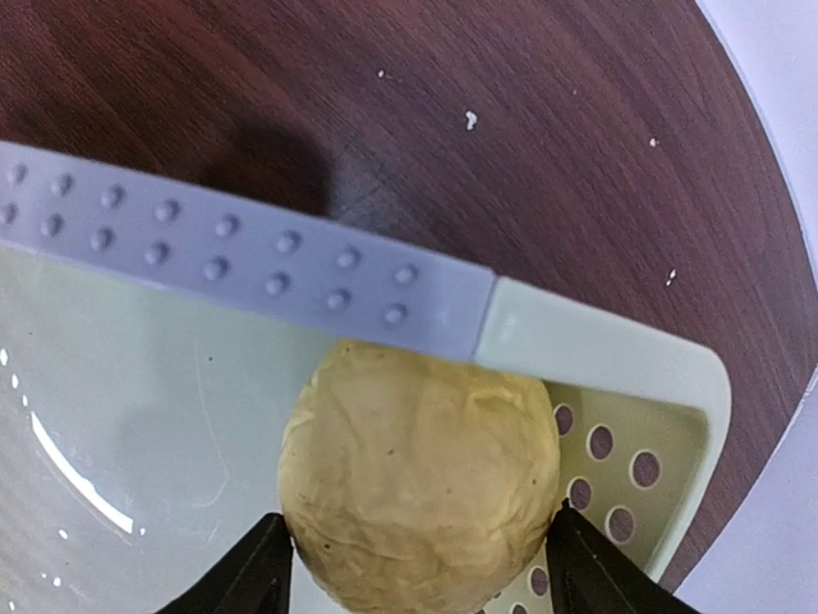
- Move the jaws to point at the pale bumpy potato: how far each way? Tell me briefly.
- Slide 0.0 centimeters to the left and 2.8 centimeters up.
